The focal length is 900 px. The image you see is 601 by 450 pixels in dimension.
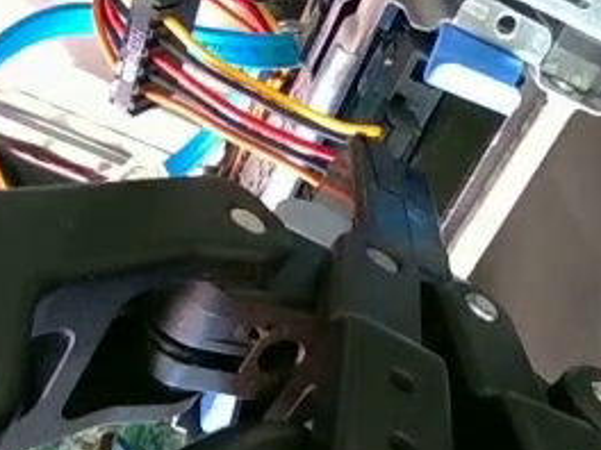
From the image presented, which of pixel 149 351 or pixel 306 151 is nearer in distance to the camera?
pixel 149 351

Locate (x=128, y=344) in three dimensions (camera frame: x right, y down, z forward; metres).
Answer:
(-0.021, 0.015, 0.110)

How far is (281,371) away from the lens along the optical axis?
0.110 metres

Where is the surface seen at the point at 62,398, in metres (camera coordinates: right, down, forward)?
(-0.026, 0.019, 0.099)

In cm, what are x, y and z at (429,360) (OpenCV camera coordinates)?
(1.4, 1.5, 9.9)

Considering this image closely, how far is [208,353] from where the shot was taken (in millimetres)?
113

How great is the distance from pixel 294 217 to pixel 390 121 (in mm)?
36

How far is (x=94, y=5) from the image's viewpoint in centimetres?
17.3

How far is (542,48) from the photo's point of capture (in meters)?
0.156

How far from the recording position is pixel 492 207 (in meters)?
0.175

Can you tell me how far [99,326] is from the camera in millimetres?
98

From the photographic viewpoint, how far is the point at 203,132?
0.895ft

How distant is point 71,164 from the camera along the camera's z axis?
33.5cm

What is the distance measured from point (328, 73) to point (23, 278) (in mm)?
98

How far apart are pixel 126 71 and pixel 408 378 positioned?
9.2cm

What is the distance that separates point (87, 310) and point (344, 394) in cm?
2.9

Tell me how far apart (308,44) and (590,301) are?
4.12 inches

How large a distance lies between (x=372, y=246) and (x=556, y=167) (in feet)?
0.621

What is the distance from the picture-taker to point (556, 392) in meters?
0.117
